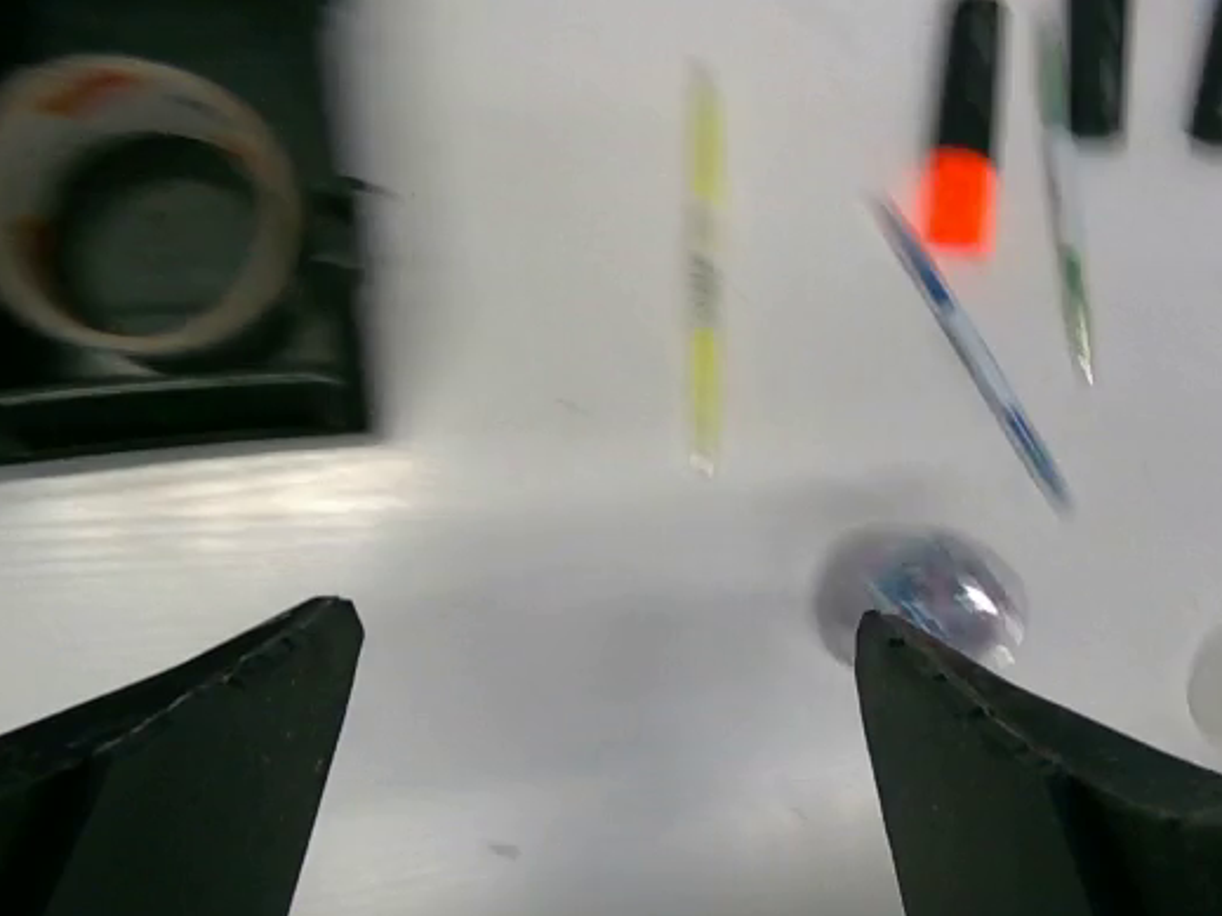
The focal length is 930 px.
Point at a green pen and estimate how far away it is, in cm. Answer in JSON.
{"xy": [1058, 144], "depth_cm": 38.6}
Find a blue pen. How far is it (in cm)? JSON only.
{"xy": [902, 239], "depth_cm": 36.9}
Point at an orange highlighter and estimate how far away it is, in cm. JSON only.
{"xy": [959, 187], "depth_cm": 36.2}
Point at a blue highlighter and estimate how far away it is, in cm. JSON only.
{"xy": [1211, 125], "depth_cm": 39.4}
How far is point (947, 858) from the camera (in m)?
0.105
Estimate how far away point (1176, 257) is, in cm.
40.2
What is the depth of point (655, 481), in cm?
34.4
